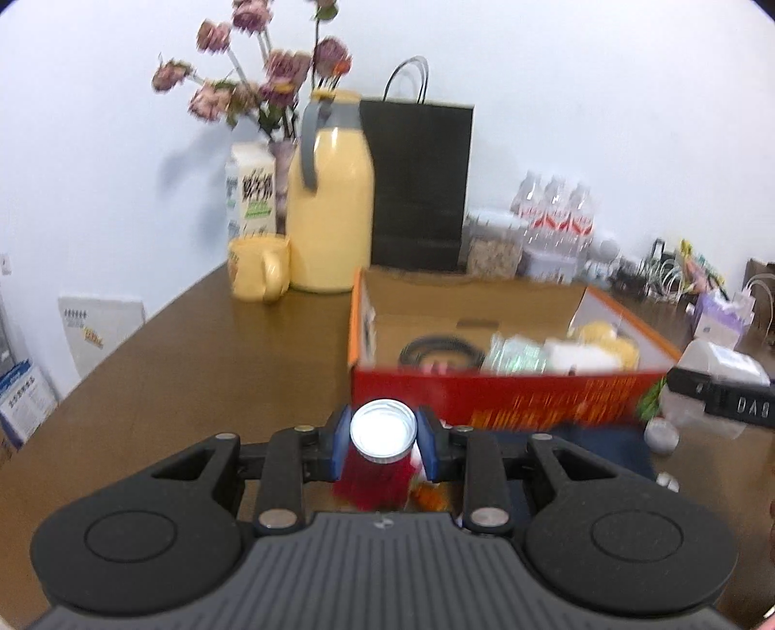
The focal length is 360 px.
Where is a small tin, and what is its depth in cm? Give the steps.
Pixel: (383, 429)
Endpoints: (383, 399), (383, 464)
Size in pixels = 464 - 399 = 65 px
Physical size ≈ 2.4 cm
Distance = focal length × physical size / size in pixels = 360 × 2.4 / 65 = 13.3 cm
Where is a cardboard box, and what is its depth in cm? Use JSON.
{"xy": [396, 307], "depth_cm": 46.6}
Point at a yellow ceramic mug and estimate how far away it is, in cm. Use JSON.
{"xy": [259, 261], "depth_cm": 48.5}
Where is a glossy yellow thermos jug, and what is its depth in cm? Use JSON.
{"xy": [332, 169], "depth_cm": 48.9}
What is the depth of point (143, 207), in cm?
75.1
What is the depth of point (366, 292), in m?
0.452
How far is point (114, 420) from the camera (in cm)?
25.2
